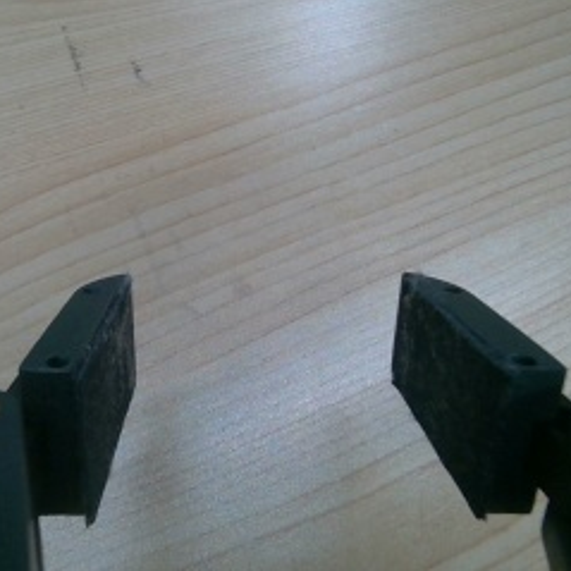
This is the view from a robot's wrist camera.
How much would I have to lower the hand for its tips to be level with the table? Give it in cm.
2.8

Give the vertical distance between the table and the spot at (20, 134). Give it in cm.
0.0

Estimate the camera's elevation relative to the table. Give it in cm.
13.0

